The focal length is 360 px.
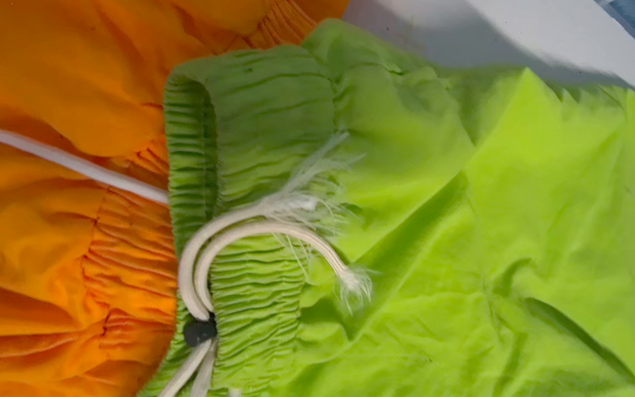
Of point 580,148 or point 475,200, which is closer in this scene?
point 475,200

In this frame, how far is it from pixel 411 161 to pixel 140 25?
0.124 metres

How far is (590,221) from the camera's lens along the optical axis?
283 millimetres

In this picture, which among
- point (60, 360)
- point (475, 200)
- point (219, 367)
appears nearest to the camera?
point (219, 367)

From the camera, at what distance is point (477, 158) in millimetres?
235

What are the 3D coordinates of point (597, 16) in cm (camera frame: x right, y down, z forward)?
(25.4, -15.3, 31.6)

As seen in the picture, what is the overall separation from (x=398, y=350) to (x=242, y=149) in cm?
15.2

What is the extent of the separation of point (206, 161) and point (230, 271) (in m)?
0.042

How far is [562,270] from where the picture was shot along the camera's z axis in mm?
273

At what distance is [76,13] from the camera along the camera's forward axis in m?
0.152

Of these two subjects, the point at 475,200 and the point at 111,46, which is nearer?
the point at 111,46

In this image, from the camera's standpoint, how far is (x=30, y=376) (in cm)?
16.2

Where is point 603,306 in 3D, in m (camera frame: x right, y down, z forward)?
(0.255, 0.089, 0.288)

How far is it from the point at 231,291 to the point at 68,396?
0.103m

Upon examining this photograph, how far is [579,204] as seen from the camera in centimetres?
27.9

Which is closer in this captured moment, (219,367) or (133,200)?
(219,367)

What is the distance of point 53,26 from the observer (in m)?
0.150

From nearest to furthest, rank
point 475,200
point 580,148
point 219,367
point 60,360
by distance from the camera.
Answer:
point 219,367 < point 60,360 < point 475,200 < point 580,148

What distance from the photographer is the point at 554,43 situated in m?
0.299

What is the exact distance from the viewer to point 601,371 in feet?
0.913

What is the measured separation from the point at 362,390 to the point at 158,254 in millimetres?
135

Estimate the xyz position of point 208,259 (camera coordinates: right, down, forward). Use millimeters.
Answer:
(-40, 22, 137)

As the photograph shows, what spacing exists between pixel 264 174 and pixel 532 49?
268 mm
